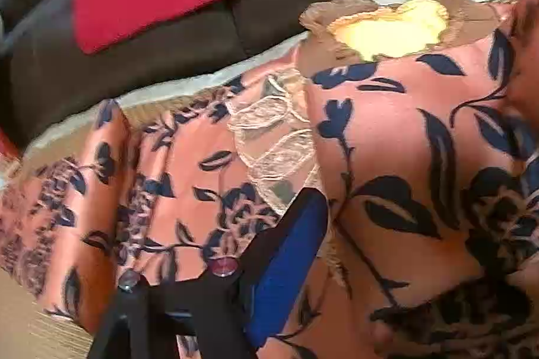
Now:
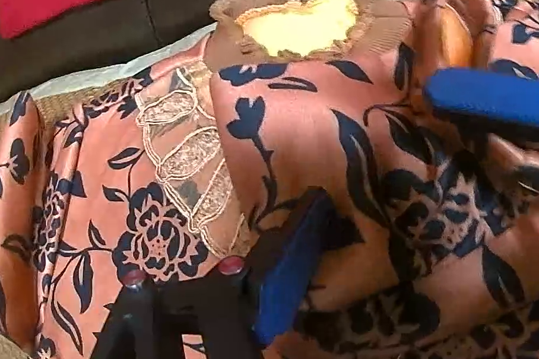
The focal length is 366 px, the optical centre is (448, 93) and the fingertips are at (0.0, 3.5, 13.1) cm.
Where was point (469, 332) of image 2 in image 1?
out of view
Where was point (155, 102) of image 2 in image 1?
[248, 108]
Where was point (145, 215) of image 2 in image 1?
[237, 213]
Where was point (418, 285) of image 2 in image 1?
[511, 278]
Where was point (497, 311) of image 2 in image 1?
out of view
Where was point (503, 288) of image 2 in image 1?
out of view
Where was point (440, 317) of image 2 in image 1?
[530, 309]
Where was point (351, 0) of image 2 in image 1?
[441, 5]
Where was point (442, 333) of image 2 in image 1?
[533, 325]
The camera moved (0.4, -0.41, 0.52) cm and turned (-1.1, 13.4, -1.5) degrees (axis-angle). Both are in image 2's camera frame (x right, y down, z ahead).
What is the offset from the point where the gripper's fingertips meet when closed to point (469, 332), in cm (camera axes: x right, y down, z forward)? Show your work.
In image 1: out of view, so can't triangulate
Estimated depth ≈ 11.8 cm
Right of the camera ≈ 0.8 cm
Down from the camera ≈ 9.1 cm
From the fingertips = (right, down, depth) − fingertips = (0.8, 9.1, 11.8) − (0.0, 3.5, 13.1) = (0.8, 5.6, -1.3) cm
Would closing now pinch that exact spot? no
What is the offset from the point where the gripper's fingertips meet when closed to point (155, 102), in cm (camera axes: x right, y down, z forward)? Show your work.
In image 1: (248, 108)
Lens distortion: too large to triangulate
Estimated depth ≈ 18.7 cm
Right of the camera ≈ -19.6 cm
Down from the camera ≈ 0.7 cm
From the fingertips = (right, down, depth) − fingertips = (-19.6, 0.7, 18.7) − (0.0, 3.5, 13.1) = (-19.6, -2.8, 5.6) cm
Would closing now pinch that exact spot? no
